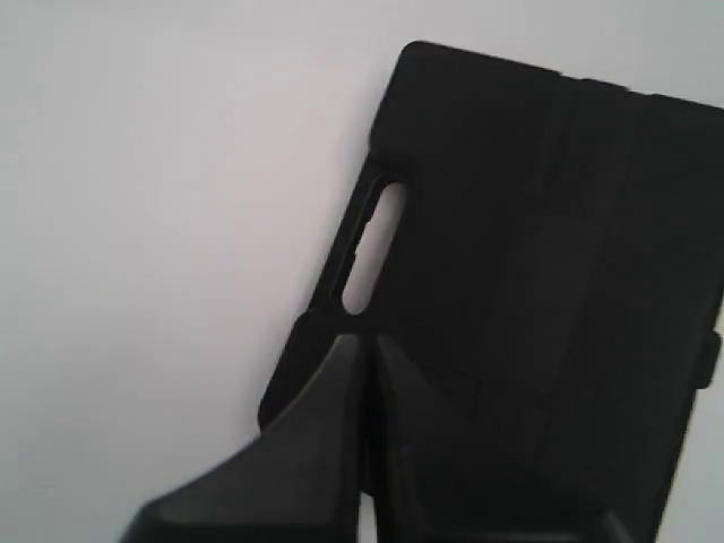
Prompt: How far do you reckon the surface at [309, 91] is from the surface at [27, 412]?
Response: approximately 0.316 meters

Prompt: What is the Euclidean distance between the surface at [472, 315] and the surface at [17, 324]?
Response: approximately 0.347 meters

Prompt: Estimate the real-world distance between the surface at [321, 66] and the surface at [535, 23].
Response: approximately 0.157 meters

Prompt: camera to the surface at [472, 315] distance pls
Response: approximately 0.305 meters

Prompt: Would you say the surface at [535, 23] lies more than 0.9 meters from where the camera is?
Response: nope

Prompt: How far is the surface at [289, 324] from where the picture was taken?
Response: approximately 0.386 meters

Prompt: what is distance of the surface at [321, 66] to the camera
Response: approximately 0.426 meters

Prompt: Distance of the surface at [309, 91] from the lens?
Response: approximately 0.423 meters

